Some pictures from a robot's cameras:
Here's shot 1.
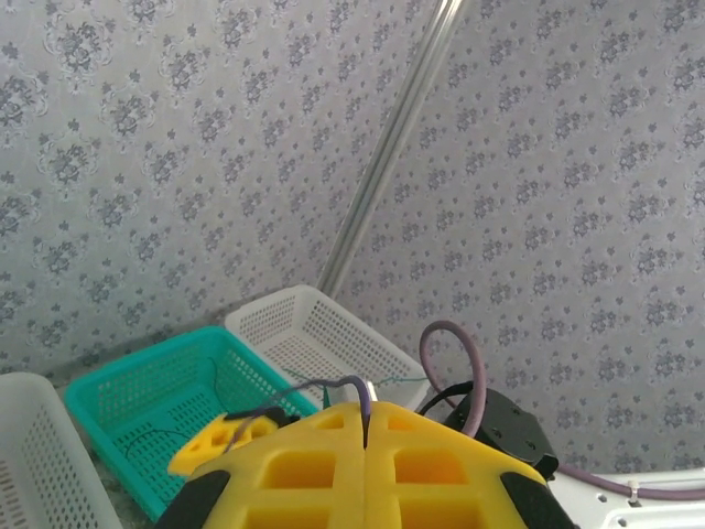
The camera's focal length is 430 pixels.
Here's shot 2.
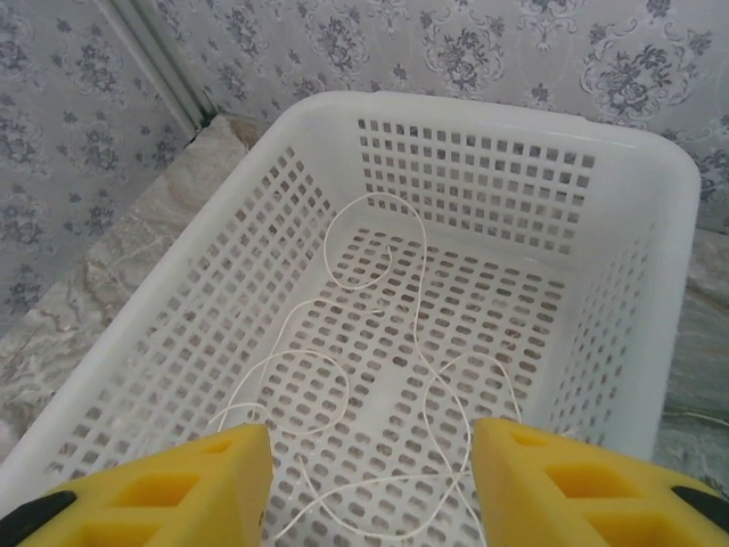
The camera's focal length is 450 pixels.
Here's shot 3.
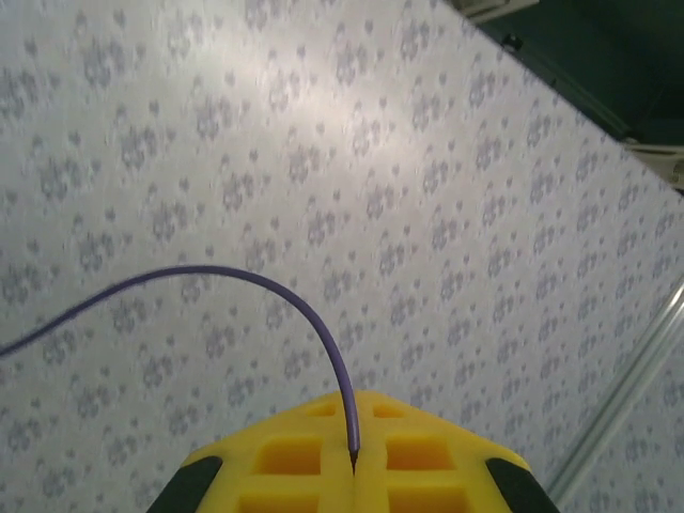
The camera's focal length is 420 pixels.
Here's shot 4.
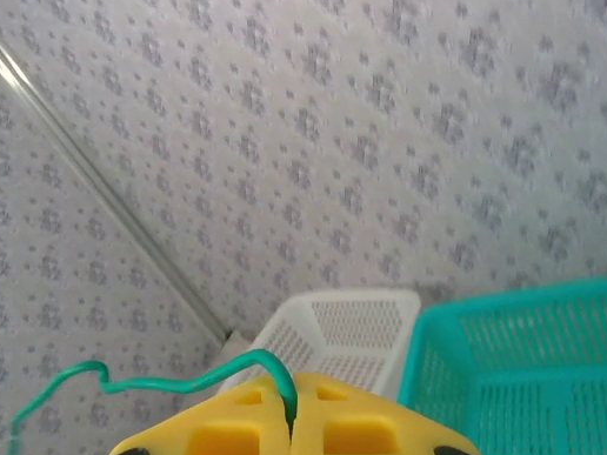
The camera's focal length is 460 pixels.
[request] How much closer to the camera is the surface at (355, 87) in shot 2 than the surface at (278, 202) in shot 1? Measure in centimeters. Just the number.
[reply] 39.0
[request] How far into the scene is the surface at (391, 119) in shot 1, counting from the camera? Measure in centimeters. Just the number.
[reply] 90.6
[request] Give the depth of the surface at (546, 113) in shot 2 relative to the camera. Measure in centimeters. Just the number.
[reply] 26.7
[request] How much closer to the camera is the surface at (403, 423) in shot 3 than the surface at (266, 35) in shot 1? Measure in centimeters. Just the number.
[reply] 51.1
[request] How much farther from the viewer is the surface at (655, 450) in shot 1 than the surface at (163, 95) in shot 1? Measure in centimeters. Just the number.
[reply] 20.1
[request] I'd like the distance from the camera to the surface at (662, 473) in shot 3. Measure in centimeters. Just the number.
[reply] 74.7
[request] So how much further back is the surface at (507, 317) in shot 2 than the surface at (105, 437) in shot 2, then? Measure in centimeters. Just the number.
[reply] 5.5
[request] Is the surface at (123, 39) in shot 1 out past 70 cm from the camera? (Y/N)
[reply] N
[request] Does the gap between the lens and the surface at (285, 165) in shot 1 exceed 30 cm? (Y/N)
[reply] Y
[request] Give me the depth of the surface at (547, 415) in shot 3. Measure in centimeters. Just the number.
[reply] 81.7
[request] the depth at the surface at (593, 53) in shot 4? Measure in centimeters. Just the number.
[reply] 43.7
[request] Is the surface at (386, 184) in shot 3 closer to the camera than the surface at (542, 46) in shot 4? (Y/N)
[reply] N
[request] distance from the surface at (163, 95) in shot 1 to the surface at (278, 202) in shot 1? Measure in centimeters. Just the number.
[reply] 30.2
